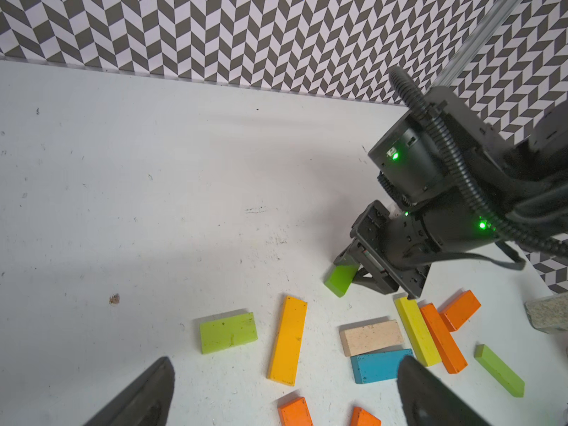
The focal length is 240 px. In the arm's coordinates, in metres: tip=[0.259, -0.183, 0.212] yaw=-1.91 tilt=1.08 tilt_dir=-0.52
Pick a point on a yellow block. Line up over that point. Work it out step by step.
Yellow block: pixel (291, 327)
Going straight down, the gripper lands at: (216, 381)
Error right in the image ≈ 0.080 m
Error up in the image ≈ 0.052 m
Image right, in the arm's axes = (cos(yaw), sin(yaw)) = (cos(-1.91), sin(-1.91)) = (-0.333, -0.943)
Image up, in the arm's axes = (-sin(yaw), cos(yaw)) = (0.943, -0.333)
Move = error right × image right + error up × image up = 0.080 × (-0.333, -0.943) + 0.052 × (0.943, -0.333) = (0.022, -0.093) m
New position = tip + move = (0.259, -0.183) + (0.022, -0.093) = (0.281, -0.276) m
Length of the move = √(0.022² + (-0.093)²) = 0.096 m
Lined up already (within 0.02 m)? 0.096 ≥ 0.02, so no
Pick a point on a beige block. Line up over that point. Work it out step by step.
Beige block: pixel (365, 339)
Going straight down, the gripper lands at: (216, 381)
Error right in the image ≈ 0.181 m
Error up in the image ≈ 0.044 m
Image right, in the arm's axes = (cos(yaw), sin(yaw)) = (cos(-1.91), sin(-1.91)) = (-0.333, -0.943)
Image up, in the arm's axes = (-sin(yaw), cos(yaw)) = (0.943, -0.333)
Move = error right × image right + error up × image up = 0.181 × (-0.333, -0.943) + 0.044 × (0.943, -0.333) = (-0.019, -0.185) m
New position = tip + move = (0.259, -0.183) + (-0.019, -0.185) = (0.240, -0.368) m
Length of the move = √((-0.019)² + (-0.185)²) = 0.186 m
Lined up already (within 0.02 m)? 0.186 ≥ 0.02, so no
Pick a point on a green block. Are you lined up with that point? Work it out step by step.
Green block: pixel (230, 332)
Going straight down, the gripper lands at: (216, 381)
Error right in the image ≈ 0.007 m
Error up in the image ≈ 0.042 m
Image right, in the arm's axes = (cos(yaw), sin(yaw)) = (cos(-1.91), sin(-1.91)) = (-0.333, -0.943)
Image up, in the arm's axes = (-sin(yaw), cos(yaw)) = (0.943, -0.333)
Move = error right × image right + error up × image up = 0.007 × (-0.333, -0.943) + 0.042 × (0.943, -0.333) = (0.037, -0.021) m
New position = tip + move = (0.259, -0.183) + (0.037, -0.021) = (0.296, -0.204) m
Length of the move = √(0.037² + (-0.021)²) = 0.043 m
Lined up (within 0.02 m)? 0.043 ≥ 0.02, so no
